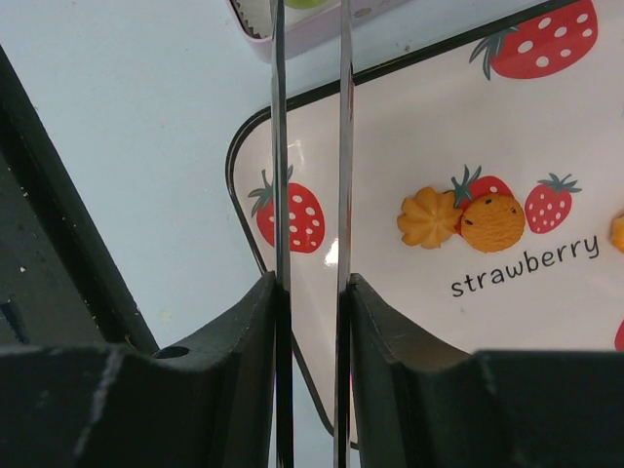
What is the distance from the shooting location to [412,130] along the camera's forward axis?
254mm

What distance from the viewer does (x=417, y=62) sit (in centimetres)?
23.3

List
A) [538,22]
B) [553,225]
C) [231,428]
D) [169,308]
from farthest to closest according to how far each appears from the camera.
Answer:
1. [169,308]
2. [553,225]
3. [538,22]
4. [231,428]

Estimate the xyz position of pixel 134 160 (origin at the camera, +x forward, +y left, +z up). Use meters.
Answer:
(0.265, 0.127, 0.053)

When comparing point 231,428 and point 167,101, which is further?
point 167,101

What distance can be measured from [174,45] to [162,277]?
161 millimetres

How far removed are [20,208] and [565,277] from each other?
0.396 meters

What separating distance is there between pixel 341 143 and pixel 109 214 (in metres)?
0.174

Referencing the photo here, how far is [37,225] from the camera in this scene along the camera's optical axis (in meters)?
0.273

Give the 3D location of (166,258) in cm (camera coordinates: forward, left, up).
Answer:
(28.0, 11.1, -1.6)

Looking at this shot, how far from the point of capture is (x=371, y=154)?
10.15 inches

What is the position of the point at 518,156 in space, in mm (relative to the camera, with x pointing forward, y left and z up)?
(256, -137, 54)

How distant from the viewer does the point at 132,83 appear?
0.832ft

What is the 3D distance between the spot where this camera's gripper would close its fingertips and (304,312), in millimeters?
139

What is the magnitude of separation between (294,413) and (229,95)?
0.247 meters

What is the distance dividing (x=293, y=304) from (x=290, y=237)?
51mm

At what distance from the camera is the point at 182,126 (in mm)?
259

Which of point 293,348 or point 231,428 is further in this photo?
point 293,348

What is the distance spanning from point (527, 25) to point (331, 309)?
0.224 m

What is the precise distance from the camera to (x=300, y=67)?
0.816 ft

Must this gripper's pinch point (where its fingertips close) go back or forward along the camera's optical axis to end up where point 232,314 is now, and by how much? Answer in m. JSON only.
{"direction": "back", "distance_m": 0.050}

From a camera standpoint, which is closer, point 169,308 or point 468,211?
point 468,211

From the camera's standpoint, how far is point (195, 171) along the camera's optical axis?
26.5cm

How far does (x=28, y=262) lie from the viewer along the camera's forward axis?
0.918 ft

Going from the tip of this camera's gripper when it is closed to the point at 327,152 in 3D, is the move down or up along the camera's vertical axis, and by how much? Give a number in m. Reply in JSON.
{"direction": "up", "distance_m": 0.073}

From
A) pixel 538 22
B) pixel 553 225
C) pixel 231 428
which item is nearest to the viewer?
pixel 231 428

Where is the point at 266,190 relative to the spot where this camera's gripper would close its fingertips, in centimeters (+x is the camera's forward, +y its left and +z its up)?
(11.4, 3.3, 4.8)
